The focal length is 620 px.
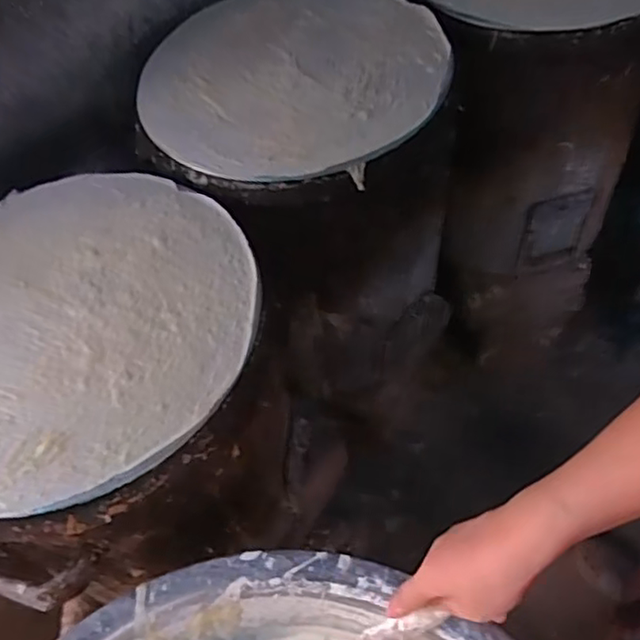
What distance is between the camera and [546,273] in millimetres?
1179

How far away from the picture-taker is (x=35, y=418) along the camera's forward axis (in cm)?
52.1

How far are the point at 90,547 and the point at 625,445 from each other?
45.8 cm

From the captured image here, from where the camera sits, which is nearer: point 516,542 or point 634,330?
point 516,542

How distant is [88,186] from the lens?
0.698 meters

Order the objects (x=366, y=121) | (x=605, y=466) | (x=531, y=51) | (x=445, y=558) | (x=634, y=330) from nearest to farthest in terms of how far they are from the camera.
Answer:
(x=605, y=466)
(x=445, y=558)
(x=366, y=121)
(x=531, y=51)
(x=634, y=330)

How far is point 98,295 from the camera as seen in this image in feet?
1.921

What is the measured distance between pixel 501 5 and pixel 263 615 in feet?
2.594

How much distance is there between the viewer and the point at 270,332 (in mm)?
587

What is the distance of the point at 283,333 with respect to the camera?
0.633 meters

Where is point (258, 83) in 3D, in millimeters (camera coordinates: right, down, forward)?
(-73, -282, 751)

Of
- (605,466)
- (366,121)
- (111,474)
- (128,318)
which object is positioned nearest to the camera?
(605,466)

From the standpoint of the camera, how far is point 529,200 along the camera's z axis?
1021 millimetres

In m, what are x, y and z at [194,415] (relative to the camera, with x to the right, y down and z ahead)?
(-0.104, 0.080, 0.512)

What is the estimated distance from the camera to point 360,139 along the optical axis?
0.679m

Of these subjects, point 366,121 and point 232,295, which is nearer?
point 232,295

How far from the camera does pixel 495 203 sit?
1022 millimetres

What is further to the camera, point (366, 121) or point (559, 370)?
point (559, 370)

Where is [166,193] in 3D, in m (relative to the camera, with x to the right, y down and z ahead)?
(-0.165, -0.135, 0.674)

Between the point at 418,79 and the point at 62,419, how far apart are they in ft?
1.741

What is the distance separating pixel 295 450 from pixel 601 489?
437 mm

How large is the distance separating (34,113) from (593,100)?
785mm

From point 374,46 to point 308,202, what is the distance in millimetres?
236
